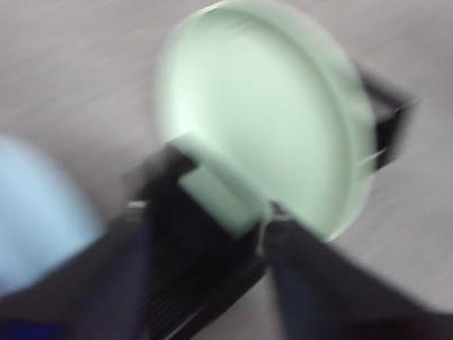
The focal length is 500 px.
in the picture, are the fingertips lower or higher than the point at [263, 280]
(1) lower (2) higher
(2) higher
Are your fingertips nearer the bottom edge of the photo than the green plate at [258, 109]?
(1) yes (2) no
(1) yes
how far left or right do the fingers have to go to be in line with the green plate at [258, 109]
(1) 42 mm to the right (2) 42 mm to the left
(1) 42 mm to the right
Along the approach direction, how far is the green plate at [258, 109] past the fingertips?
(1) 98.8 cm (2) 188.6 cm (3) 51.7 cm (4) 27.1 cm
(4) 27.1 cm
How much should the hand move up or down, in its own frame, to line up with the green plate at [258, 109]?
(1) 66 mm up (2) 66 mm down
(2) 66 mm down
